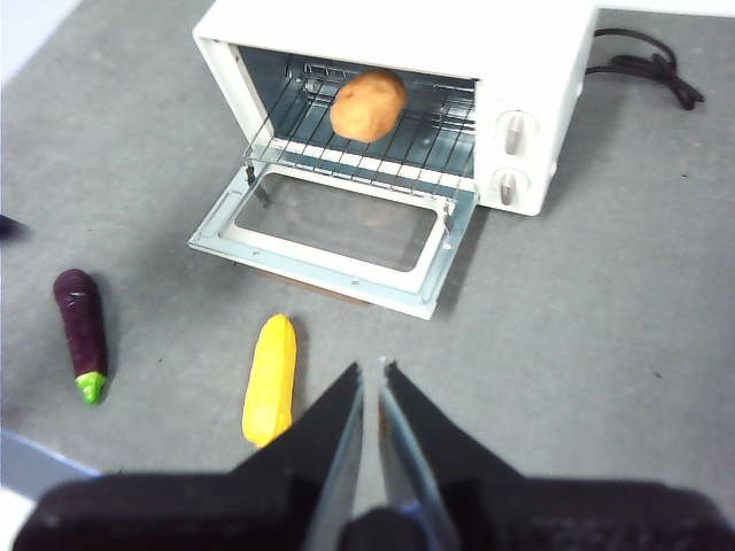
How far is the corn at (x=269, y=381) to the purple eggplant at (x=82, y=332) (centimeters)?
I get 23.1 centimeters.
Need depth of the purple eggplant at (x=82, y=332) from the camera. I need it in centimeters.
Its depth is about 56.6 centimeters.
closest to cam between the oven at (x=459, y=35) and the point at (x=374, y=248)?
the oven at (x=459, y=35)
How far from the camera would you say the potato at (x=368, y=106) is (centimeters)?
51.8 centimeters from the camera.
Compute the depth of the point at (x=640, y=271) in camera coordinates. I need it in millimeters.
It's about 543 millimeters away.
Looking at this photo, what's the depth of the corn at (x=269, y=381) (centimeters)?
Roughly 49.9 centimeters from the viewpoint.
